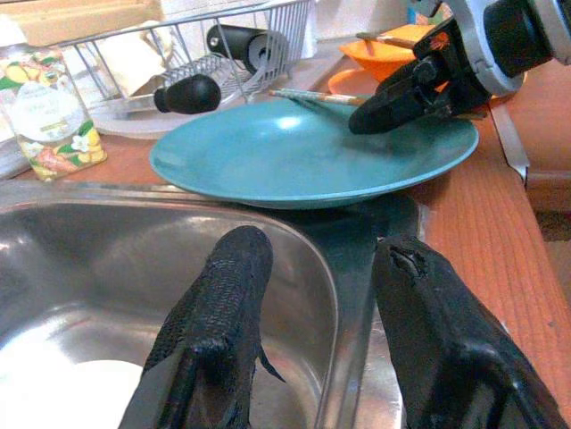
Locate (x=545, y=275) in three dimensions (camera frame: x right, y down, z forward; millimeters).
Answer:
(128, 29, 177)

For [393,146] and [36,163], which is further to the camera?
[36,163]

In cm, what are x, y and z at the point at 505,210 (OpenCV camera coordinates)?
(13.7, -0.4, 22.5)

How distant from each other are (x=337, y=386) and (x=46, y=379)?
33.5 cm

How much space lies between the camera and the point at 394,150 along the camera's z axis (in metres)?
0.290

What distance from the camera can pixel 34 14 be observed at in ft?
1.597

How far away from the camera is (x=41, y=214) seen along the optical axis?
335 mm

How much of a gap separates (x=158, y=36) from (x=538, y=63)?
454 mm

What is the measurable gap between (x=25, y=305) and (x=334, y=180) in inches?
13.35

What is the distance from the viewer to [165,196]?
301mm

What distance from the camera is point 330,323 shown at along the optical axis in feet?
0.607

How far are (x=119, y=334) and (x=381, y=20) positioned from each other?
0.740 metres

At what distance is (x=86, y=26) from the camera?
54.7 centimetres

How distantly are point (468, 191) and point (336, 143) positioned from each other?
0.121 m

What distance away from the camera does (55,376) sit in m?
0.345

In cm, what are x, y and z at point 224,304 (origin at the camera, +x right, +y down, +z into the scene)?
(-1.2, 1.6, 6.5)

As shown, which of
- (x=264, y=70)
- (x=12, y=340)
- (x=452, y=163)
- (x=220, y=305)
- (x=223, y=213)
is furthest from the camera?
(x=264, y=70)

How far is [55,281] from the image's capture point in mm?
370

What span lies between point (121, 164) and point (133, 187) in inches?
3.38

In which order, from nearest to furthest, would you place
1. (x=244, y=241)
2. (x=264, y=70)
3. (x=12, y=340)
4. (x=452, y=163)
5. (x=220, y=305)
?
(x=220, y=305), (x=244, y=241), (x=452, y=163), (x=12, y=340), (x=264, y=70)

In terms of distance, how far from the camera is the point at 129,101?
0.487 m

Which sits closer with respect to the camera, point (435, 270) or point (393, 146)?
point (435, 270)
